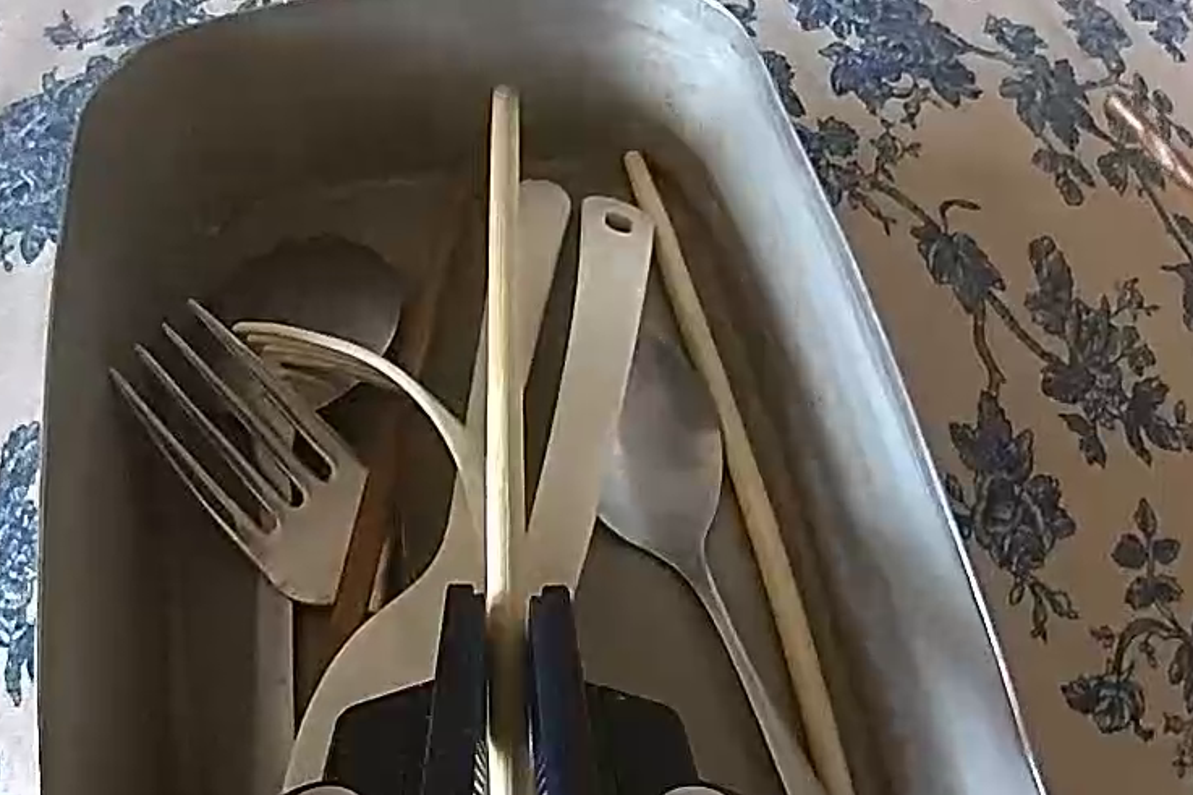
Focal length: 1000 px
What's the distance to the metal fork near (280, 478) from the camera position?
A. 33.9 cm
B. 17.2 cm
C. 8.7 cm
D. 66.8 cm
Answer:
B
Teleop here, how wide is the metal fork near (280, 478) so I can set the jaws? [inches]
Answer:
1.0 in
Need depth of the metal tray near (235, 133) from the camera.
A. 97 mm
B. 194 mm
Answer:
B
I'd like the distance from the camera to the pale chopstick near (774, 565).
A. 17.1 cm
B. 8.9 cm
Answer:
A
